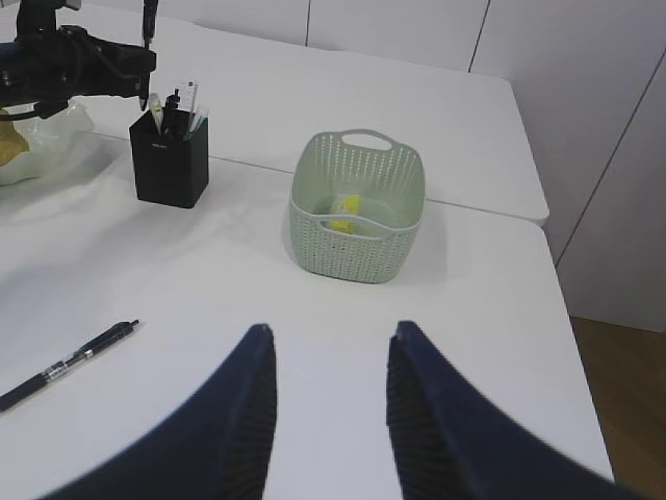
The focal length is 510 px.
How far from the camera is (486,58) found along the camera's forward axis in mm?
1183

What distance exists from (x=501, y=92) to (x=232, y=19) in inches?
25.74

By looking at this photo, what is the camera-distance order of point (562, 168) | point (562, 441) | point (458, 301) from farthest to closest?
point (562, 168) > point (458, 301) > point (562, 441)

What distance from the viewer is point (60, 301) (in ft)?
1.723

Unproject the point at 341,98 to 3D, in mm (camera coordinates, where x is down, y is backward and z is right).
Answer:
(-260, -1012, 14)

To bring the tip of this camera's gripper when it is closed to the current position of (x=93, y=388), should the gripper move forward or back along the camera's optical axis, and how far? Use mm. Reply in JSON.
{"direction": "forward", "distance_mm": 330}

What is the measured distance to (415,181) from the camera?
0.663 metres

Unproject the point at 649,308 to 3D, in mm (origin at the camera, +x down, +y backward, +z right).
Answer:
(234, -1525, 932)

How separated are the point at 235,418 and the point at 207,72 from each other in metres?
1.044

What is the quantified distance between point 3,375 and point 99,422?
0.337 ft

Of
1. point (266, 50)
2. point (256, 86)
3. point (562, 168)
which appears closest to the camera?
point (256, 86)

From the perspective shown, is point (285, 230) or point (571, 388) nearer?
point (571, 388)

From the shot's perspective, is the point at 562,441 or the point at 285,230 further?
the point at 285,230

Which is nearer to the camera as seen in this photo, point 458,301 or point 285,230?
point 458,301

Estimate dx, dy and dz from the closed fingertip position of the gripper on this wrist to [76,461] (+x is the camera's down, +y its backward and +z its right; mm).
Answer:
(154, -278, -199)

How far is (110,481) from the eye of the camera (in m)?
0.063

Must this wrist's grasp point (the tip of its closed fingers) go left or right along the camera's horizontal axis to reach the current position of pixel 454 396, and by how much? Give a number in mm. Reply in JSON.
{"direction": "right", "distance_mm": 21}

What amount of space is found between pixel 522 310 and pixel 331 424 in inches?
10.87

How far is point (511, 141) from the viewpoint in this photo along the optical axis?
950 millimetres

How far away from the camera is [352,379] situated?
0.490 meters

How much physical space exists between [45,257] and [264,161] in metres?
0.336

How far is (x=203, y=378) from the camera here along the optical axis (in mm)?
472

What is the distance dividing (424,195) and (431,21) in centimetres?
70.7

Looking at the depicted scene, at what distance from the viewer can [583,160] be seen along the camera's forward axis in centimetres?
128.9

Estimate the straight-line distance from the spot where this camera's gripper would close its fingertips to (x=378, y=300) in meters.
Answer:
0.466

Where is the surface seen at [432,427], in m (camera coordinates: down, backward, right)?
(0.031, -0.079, 0.015)

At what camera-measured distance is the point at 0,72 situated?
44.5cm
